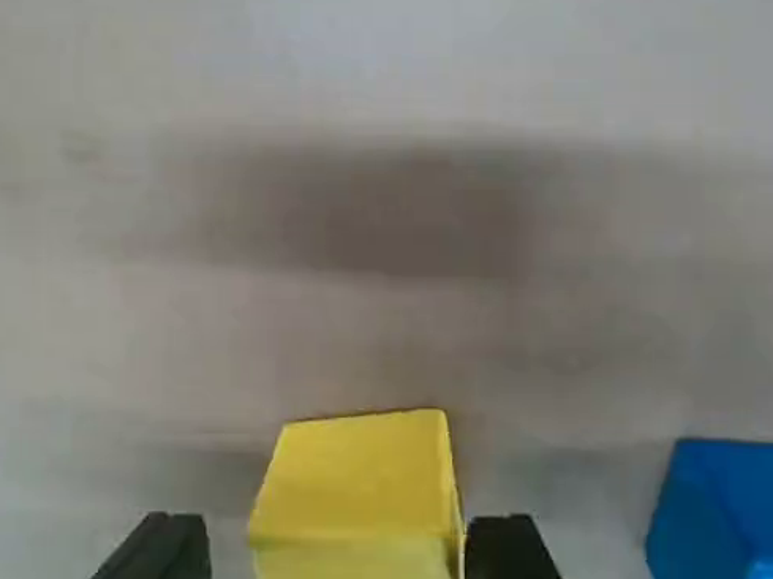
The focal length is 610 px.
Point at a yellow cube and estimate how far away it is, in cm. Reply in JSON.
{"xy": [356, 529], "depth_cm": 13.5}
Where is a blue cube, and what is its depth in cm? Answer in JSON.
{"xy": [764, 541], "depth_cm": 14.1}
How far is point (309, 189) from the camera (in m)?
0.15
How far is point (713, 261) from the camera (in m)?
0.15
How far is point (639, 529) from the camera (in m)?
0.20
